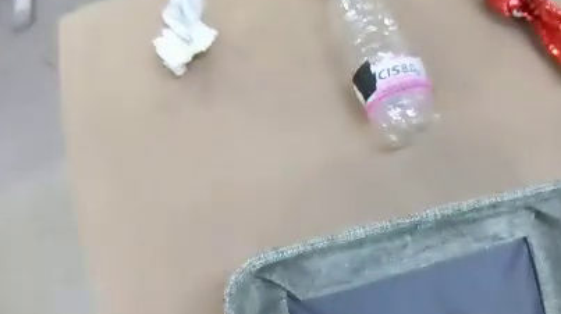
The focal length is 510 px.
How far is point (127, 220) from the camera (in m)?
0.378
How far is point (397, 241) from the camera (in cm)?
38.9
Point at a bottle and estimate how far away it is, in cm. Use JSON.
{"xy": [390, 78], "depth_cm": 36.8}
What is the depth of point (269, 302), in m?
0.365
